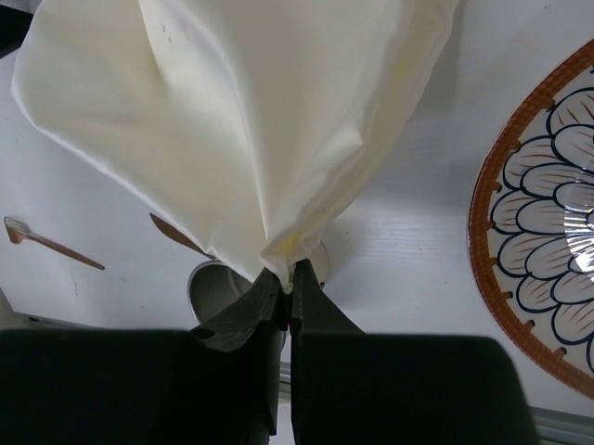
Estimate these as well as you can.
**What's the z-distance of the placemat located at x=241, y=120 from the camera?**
Approximately 19.7 centimetres.

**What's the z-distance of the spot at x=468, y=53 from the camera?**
Approximately 19.0 centimetres.

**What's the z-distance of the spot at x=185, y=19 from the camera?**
Approximately 19.4 centimetres.

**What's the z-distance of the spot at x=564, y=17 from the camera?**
Approximately 16.8 centimetres.

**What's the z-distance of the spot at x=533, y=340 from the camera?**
Approximately 19.8 centimetres.

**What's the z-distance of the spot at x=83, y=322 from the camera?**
Approximately 53.9 centimetres.

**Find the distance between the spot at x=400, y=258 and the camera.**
That's 25.5 centimetres.

